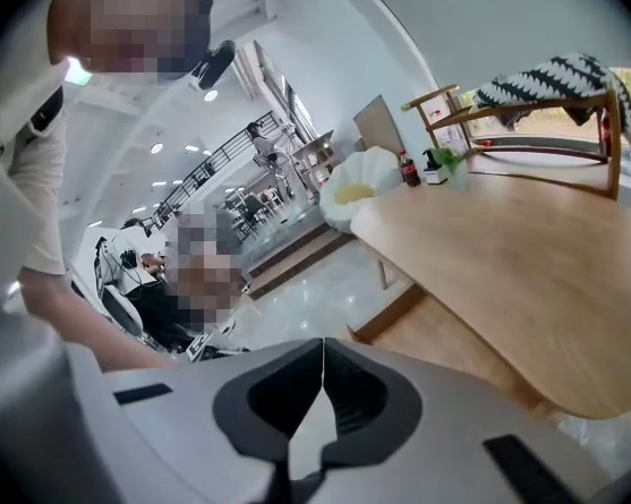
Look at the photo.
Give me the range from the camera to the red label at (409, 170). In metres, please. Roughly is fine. Roughly 0.61 metres.
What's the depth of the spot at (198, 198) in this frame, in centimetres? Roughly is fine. 680 centimetres or so.
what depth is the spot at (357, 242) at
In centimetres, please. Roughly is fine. Depth: 152 centimetres.
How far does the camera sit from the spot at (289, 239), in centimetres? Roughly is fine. Around 206 centimetres.
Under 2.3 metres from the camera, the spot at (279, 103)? No
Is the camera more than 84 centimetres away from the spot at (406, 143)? Yes
